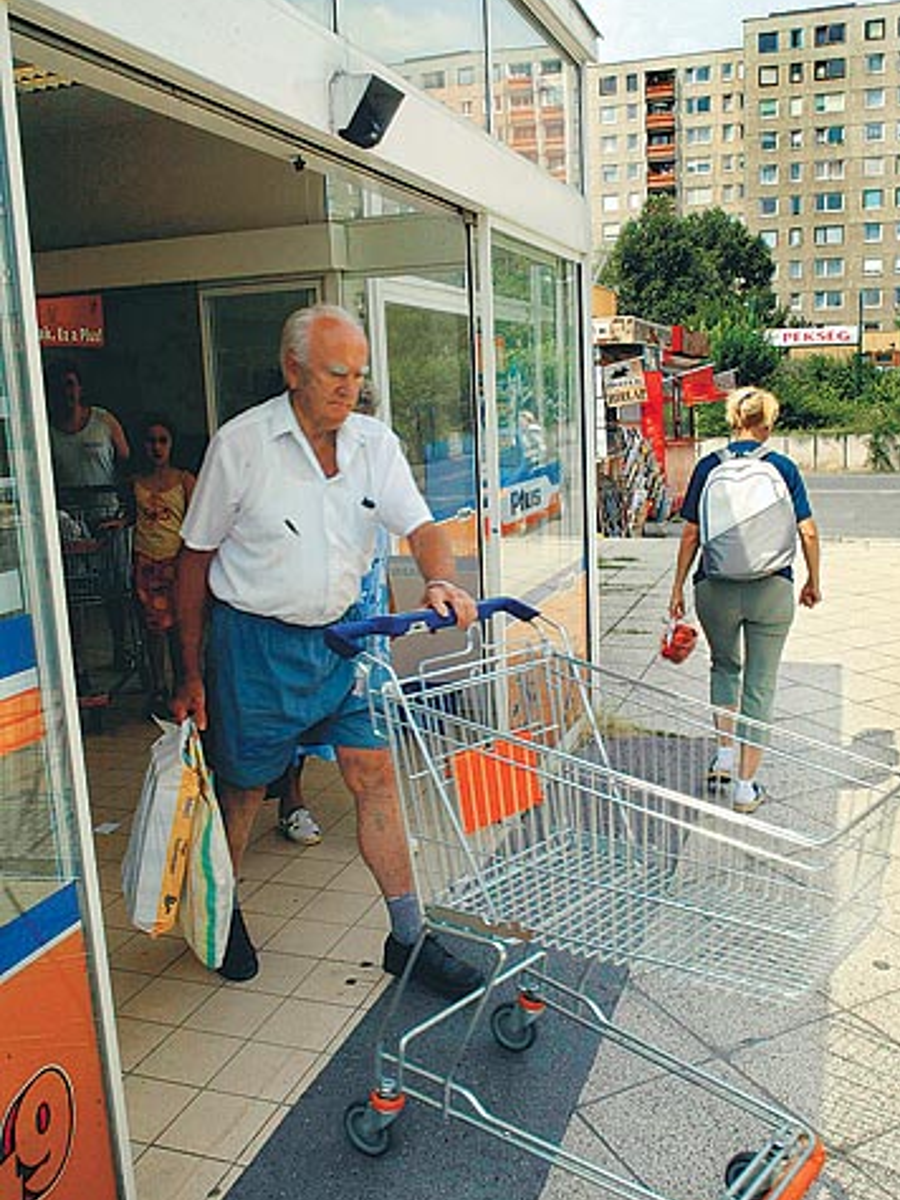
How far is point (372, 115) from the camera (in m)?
3.297
